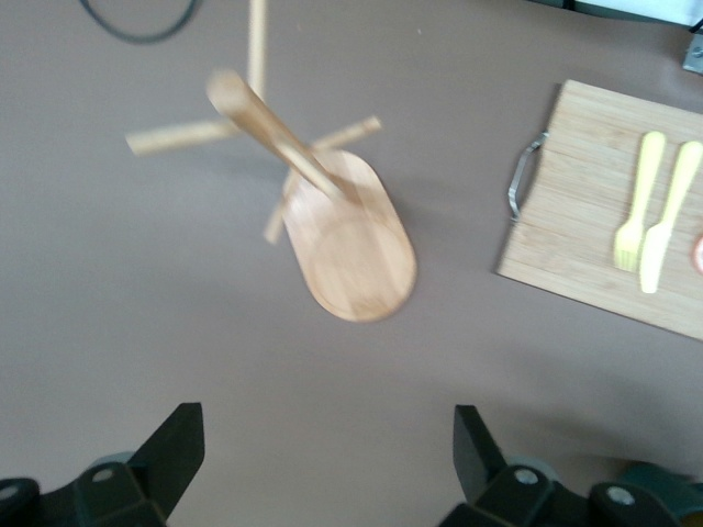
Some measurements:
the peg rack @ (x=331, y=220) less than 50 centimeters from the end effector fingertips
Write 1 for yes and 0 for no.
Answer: 1
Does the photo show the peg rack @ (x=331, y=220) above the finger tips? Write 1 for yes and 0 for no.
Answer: 1
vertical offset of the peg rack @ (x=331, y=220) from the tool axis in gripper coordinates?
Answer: 8.9 centimeters up
